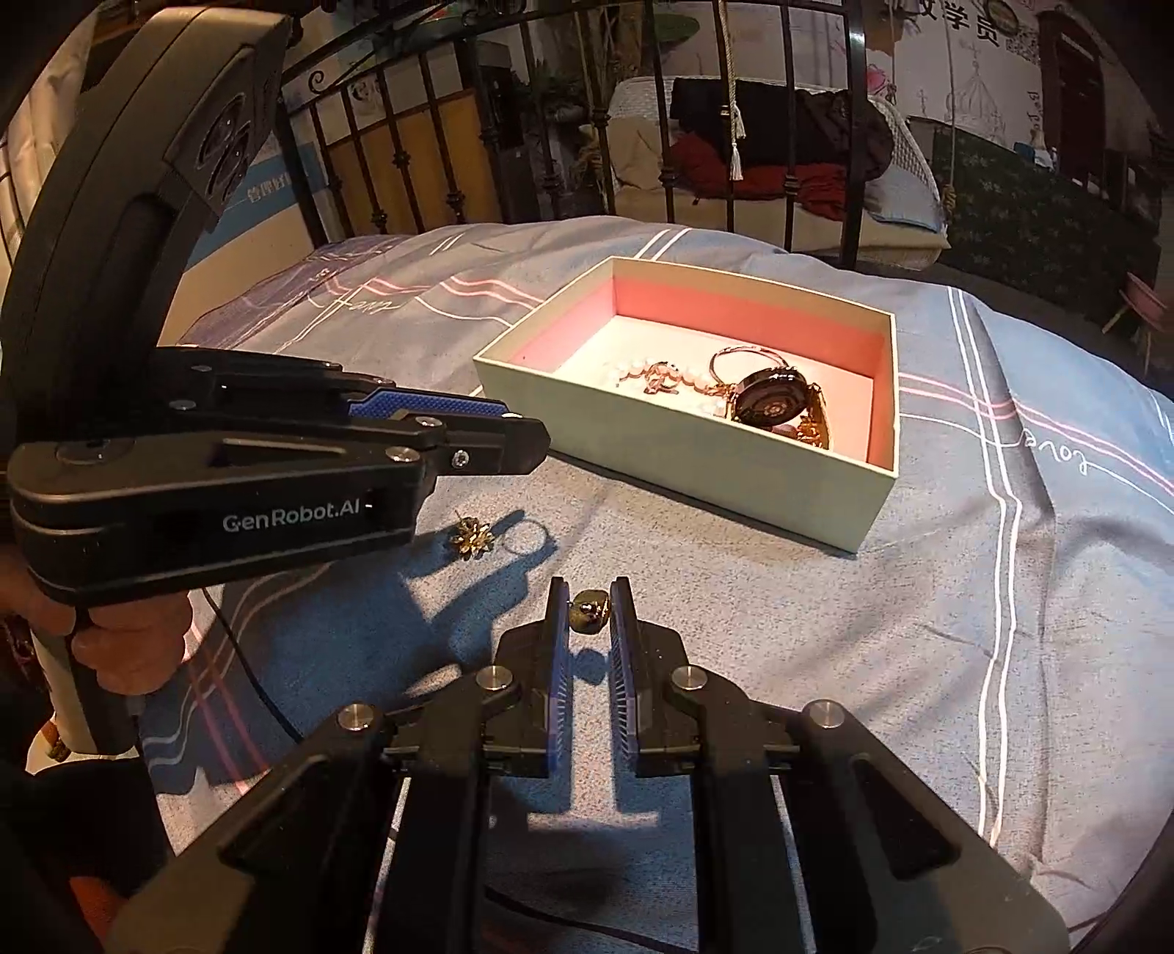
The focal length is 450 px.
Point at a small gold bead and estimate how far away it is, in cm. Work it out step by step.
Position in the image: (590, 611)
Endpoints: (588, 589), (588, 635)
Size in pixels = 635 - 589 = 46 px
Real size ≈ 1.3 cm
Depth = focal length · real size / size in pixels = 450 · 1.3 / 46 = 12.7 cm
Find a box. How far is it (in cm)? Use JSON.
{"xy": [689, 442], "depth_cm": 17.9}
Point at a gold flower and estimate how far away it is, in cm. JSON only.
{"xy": [472, 537], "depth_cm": 19.1}
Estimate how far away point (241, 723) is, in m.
0.119
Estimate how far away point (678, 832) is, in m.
0.101
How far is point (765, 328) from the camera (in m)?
0.272
